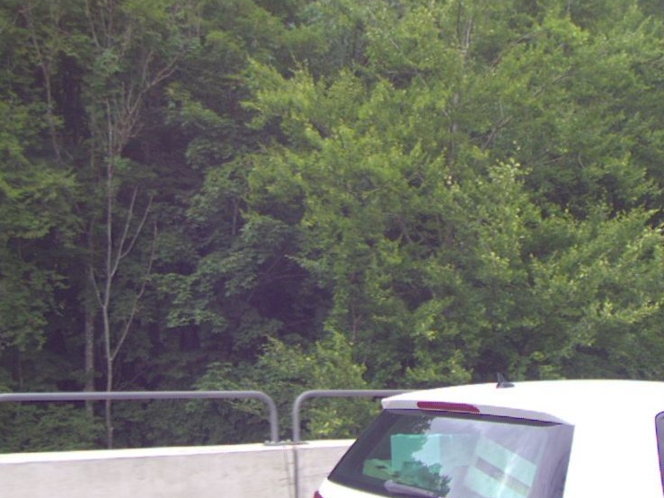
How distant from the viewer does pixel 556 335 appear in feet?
39.7

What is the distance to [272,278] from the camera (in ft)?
72.1

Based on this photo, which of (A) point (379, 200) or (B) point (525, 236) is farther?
(A) point (379, 200)

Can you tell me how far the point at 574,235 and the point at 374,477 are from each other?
38.8 feet

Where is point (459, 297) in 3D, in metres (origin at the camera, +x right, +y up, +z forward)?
(1.78, -0.67, 12.59)

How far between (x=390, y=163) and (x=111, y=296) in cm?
739

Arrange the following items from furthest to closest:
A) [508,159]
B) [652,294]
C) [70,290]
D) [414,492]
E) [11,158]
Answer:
1. [70,290]
2. [11,158]
3. [652,294]
4. [508,159]
5. [414,492]

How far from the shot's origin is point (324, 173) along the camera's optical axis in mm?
12236

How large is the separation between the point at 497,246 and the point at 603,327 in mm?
1790

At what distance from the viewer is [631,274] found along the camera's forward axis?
41.0ft

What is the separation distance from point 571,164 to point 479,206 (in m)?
3.34

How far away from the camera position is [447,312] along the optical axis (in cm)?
1246

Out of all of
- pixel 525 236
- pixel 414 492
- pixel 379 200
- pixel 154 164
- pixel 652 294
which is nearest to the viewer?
pixel 414 492

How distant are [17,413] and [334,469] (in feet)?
49.0

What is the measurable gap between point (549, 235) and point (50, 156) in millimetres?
9969

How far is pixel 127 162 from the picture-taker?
17.9m

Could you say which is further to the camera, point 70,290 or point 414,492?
point 70,290

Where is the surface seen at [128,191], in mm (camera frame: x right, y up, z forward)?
(-4303, 1149, 18781)

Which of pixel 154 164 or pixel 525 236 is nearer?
pixel 525 236

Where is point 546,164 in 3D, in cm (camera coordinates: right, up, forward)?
(341, 126, 1464)

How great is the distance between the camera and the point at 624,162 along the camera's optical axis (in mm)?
14638

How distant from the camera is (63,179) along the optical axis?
624 inches

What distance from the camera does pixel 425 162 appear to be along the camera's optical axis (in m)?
12.3
